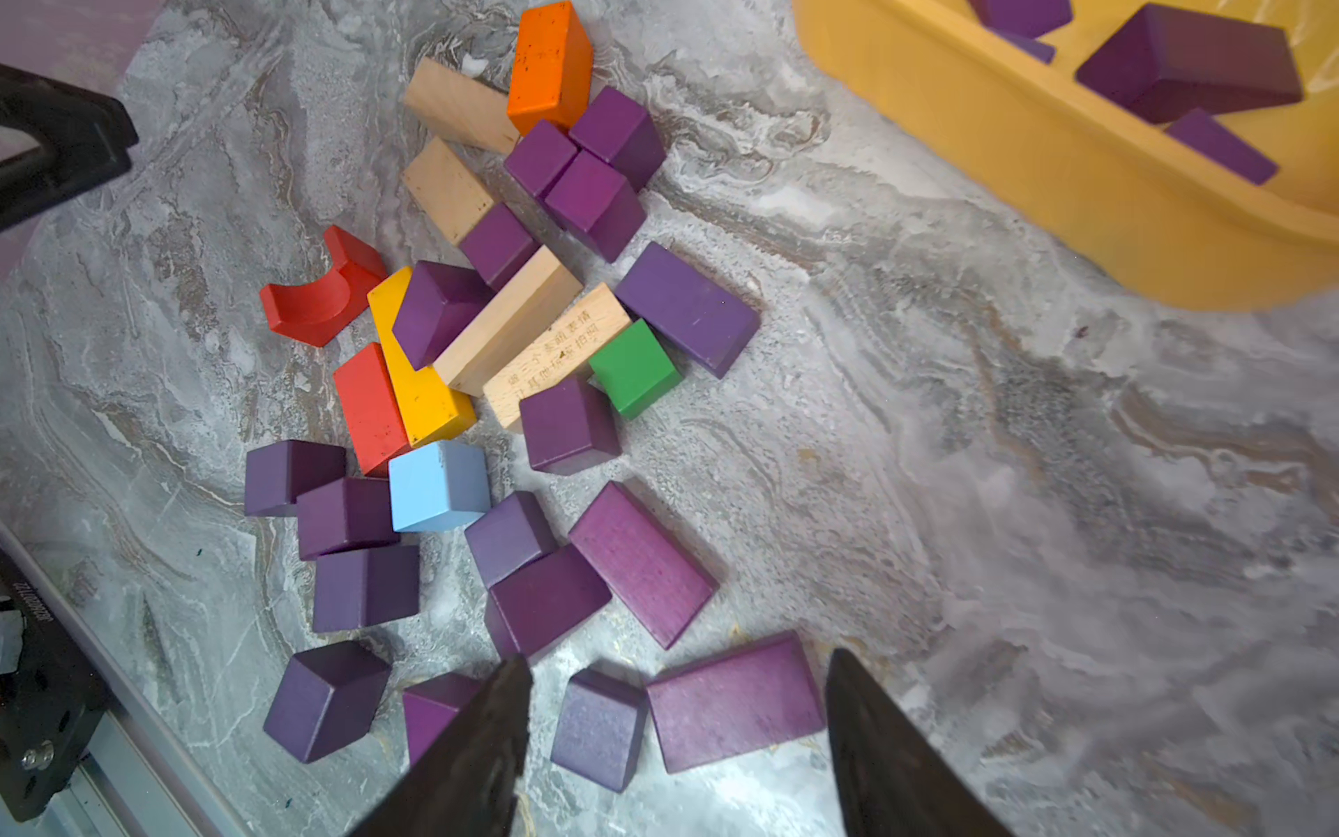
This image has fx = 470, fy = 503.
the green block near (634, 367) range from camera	204 mm
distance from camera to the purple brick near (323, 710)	195 mm
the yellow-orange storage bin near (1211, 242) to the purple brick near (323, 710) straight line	337 mm
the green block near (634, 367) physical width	30 mm
